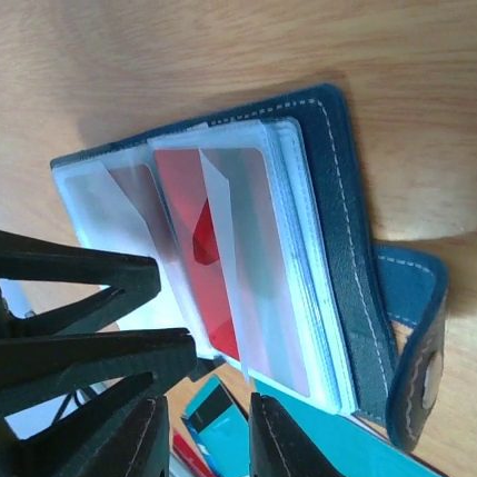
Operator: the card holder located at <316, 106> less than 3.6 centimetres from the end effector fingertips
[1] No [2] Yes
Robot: 1
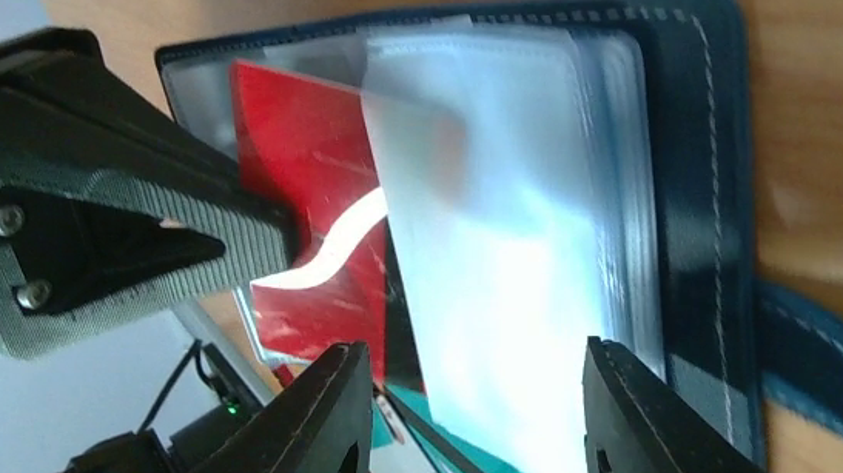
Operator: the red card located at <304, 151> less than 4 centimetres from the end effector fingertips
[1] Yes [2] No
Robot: 2
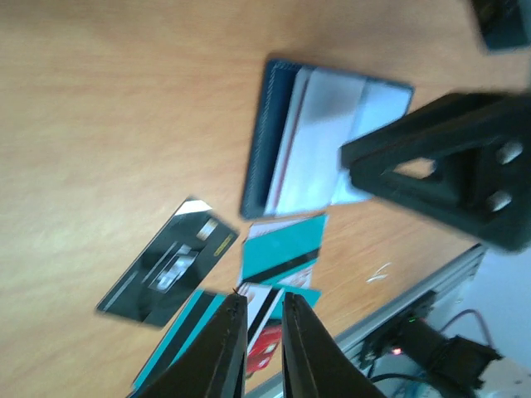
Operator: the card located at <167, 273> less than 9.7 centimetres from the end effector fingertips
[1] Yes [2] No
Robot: 2
